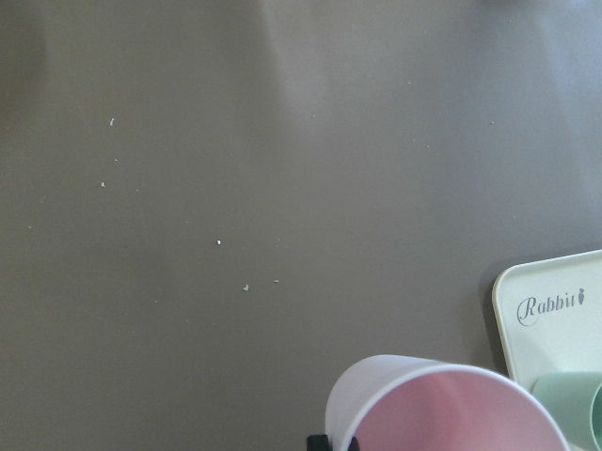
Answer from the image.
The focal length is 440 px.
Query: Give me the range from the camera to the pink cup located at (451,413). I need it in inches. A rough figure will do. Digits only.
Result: 9
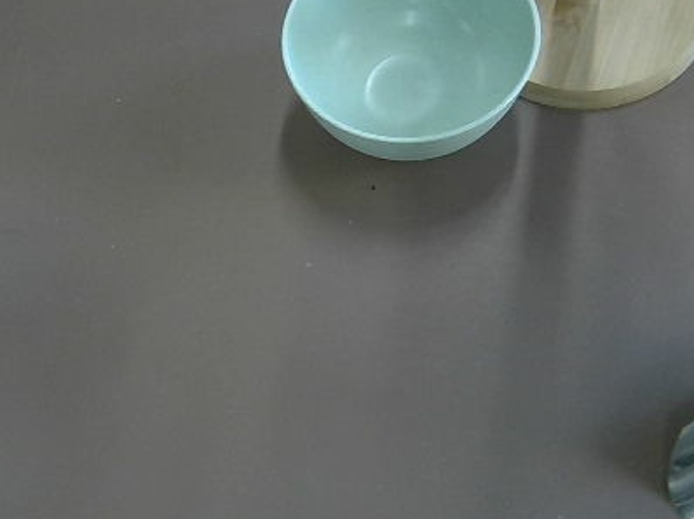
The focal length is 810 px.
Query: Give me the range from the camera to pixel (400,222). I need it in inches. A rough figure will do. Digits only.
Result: 18
